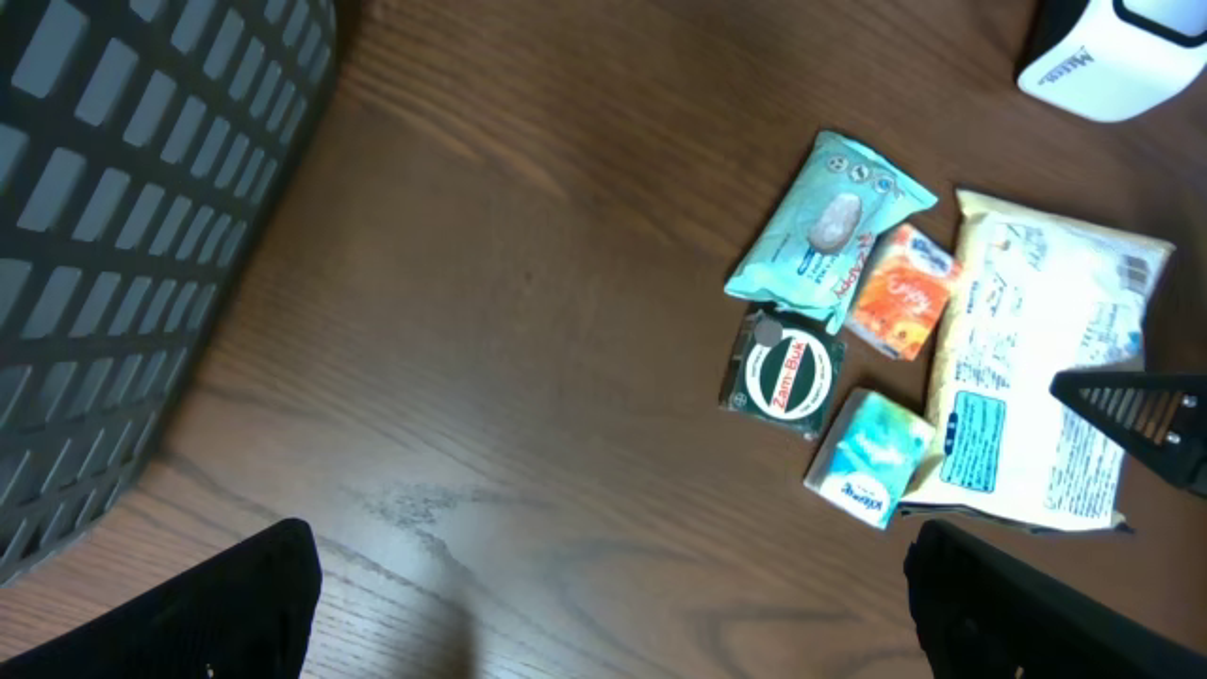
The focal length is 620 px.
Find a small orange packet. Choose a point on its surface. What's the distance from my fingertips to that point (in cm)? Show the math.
Where the fingertips would meet: at (602, 556), depth ≈ 9.5 cm
Small orange packet: at (911, 276), depth ≈ 38.1 cm
Ahead = object depth - fingertip depth = 38.1 - 9.5 = 28.6 cm
Right of the fingertips ≈ 19.1 cm
Down from the fingertips ≈ -7.4 cm
Total distance = √(ahead² + right² + down²) = √(28.6² + 19.1² + (-7.4)²) = 35.2 cm
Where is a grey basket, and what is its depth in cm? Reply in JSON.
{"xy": [165, 95], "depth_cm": 20.9}
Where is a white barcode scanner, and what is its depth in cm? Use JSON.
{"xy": [1117, 53], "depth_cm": 37.8}
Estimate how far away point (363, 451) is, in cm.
37.2
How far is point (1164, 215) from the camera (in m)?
0.443
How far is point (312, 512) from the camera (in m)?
0.369
